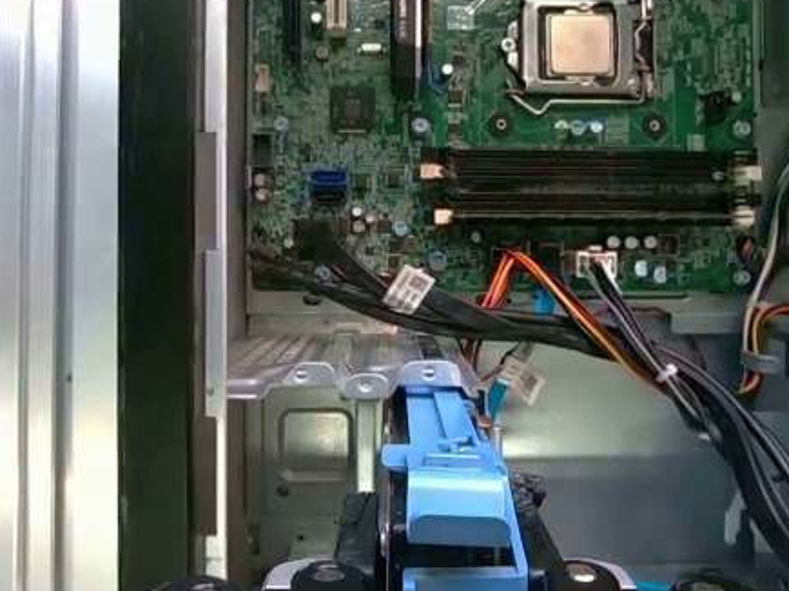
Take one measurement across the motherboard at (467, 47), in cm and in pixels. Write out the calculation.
Real size ~ 24.4 cm
Edge pixels: (253, 47), (753, 47)
Size in the image = 753 - 253 = 500 px
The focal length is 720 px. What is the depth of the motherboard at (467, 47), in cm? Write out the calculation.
Distance from the camera = focal length * real size / size in the image = 720 * 24.4 / 500 = 35.1 cm
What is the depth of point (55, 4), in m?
0.356
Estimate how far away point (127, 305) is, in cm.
18.4
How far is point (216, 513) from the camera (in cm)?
19.1
